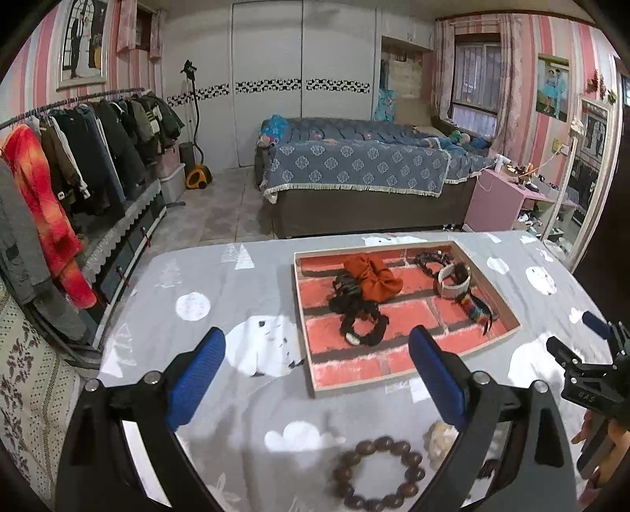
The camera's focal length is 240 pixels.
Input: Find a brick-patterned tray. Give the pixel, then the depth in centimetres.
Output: [367, 362], 28.4 cm
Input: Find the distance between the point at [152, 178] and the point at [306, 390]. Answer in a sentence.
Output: The vector from the point at [152, 178] to the point at [306, 390] has a length of 255.1 cm.
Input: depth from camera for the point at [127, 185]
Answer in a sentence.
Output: The depth of the point at [127, 185] is 128.2 cm.
